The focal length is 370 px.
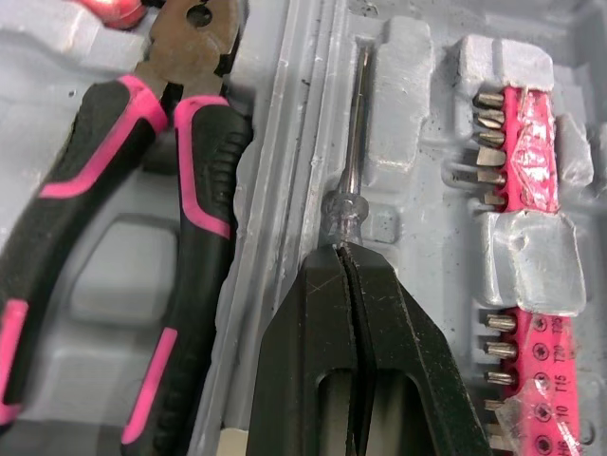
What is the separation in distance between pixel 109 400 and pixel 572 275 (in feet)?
0.45

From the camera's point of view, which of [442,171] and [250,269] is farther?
[442,171]

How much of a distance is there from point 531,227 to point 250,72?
0.10 metres

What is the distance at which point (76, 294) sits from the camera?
99 mm

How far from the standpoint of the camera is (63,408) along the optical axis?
92 millimetres

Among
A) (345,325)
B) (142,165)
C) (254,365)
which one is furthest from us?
(142,165)

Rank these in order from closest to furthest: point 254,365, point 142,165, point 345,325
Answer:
point 345,325
point 254,365
point 142,165

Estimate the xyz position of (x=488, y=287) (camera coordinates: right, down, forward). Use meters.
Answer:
(0.056, 0.019, 0.111)

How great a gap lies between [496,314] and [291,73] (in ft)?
0.33

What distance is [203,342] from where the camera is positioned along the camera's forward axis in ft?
0.31

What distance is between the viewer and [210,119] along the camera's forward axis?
0.361ft

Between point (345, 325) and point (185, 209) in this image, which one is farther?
point (185, 209)

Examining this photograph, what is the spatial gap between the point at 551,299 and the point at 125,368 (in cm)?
12.2

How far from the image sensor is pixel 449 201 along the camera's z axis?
12.4 cm

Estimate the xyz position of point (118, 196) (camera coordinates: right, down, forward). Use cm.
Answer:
(-5.4, -0.8, 10.9)

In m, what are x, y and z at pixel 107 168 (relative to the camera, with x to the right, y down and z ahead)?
(-0.055, -0.016, 0.104)

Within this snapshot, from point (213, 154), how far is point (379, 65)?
0.07 meters

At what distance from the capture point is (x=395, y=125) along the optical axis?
0.12m

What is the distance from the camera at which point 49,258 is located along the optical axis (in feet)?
0.32

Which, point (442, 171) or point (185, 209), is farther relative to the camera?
point (442, 171)

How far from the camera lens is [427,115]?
0.420 ft

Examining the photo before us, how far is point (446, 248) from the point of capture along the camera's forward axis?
0.12 m
